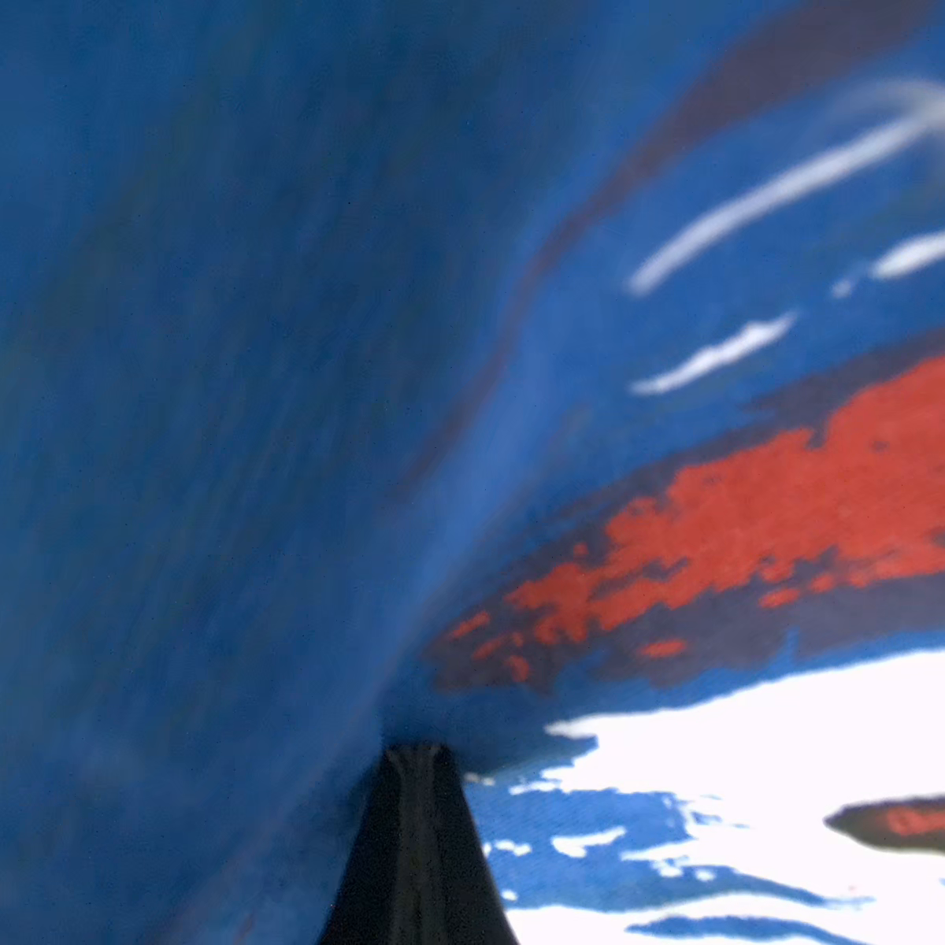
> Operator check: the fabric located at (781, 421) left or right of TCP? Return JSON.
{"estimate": "right"}
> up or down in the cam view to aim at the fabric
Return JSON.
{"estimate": "up"}
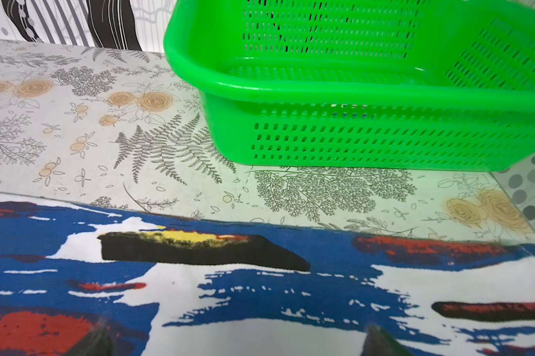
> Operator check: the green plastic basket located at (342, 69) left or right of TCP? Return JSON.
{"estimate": "right"}
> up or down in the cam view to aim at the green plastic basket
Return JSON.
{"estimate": "up"}
